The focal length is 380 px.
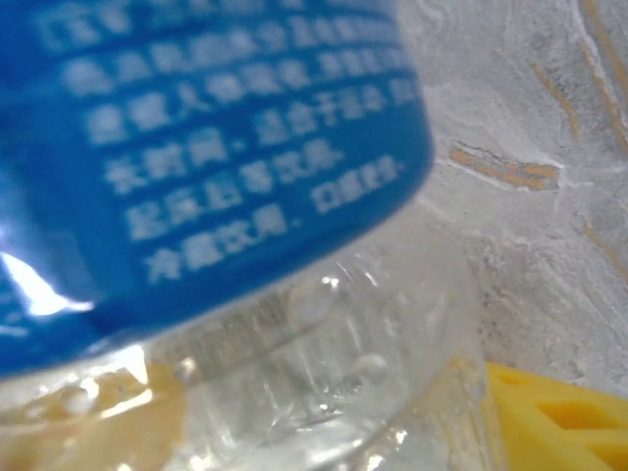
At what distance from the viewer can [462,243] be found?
85mm

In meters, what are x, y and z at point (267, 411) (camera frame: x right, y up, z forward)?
(-0.012, -0.043, 0.094)

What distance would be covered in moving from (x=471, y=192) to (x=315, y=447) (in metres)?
0.07

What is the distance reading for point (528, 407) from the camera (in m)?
0.07

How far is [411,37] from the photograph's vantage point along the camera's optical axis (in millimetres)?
75

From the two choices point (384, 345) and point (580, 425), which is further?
point (384, 345)

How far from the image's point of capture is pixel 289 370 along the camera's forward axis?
0.302ft

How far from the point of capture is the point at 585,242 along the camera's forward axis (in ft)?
0.28

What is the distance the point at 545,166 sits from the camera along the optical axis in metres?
0.08

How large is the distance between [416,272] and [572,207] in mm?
36

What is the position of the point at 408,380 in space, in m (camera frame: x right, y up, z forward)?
(0.023, -0.035, 0.093)

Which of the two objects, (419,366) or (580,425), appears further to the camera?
(419,366)

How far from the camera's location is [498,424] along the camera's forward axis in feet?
0.23

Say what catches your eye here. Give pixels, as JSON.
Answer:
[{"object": "blue-label bottle", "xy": [217, 147]}]

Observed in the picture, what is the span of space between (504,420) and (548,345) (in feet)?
0.11

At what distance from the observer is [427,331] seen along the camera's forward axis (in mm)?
90

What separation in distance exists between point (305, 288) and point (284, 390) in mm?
27

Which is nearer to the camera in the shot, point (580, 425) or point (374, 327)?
point (580, 425)
